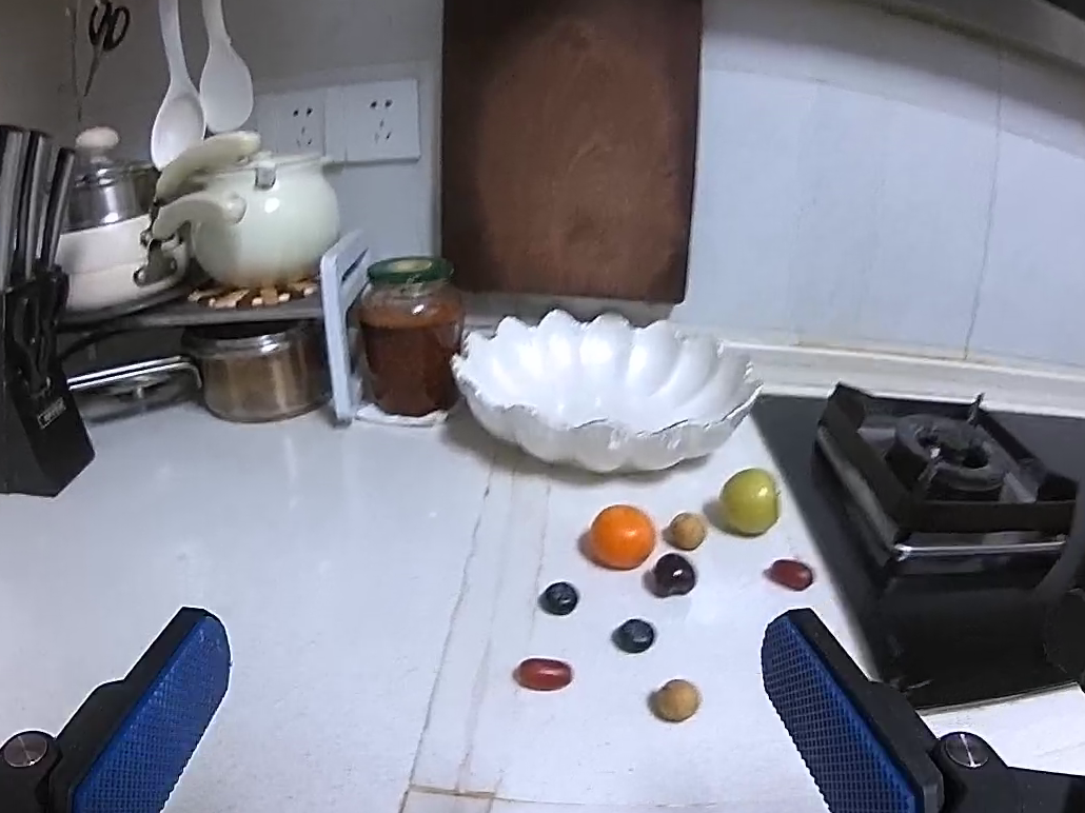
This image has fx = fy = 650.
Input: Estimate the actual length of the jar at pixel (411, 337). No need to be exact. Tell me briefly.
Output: It comes to about 15 cm.
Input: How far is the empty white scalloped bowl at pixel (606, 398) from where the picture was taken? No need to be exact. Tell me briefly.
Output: The depth is 67 cm.
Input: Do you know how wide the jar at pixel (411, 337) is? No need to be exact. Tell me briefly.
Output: My estimate is 9 cm.
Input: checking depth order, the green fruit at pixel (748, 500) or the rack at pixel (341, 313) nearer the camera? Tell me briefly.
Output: That's the green fruit.
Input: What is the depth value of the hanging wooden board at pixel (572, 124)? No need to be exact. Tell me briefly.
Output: The depth is 61 cm.
